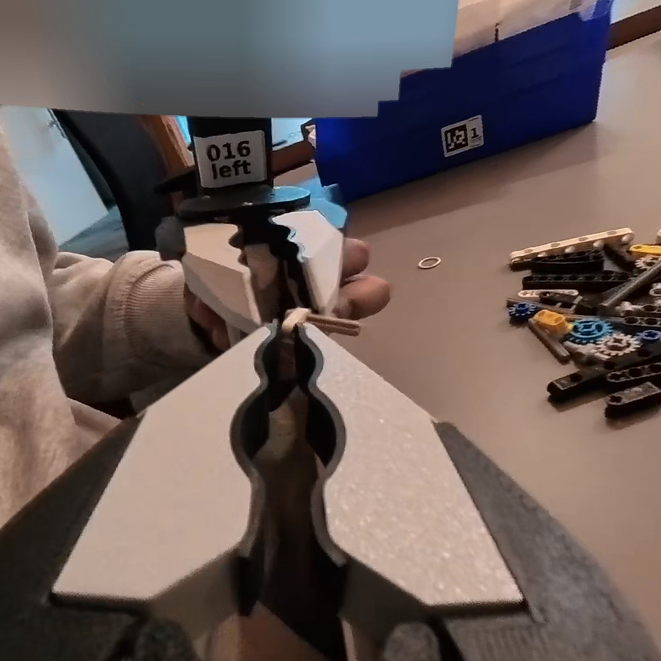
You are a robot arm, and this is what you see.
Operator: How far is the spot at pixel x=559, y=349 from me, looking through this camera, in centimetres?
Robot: 25.9
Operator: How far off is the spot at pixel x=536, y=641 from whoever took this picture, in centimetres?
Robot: 5.9
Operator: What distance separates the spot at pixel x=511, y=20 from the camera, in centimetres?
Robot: 48.1
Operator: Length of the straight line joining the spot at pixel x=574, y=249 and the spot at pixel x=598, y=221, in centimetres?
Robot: 5.0
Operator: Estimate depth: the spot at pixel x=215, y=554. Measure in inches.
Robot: 2.6
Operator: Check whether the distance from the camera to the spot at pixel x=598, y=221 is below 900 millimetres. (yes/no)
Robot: Yes
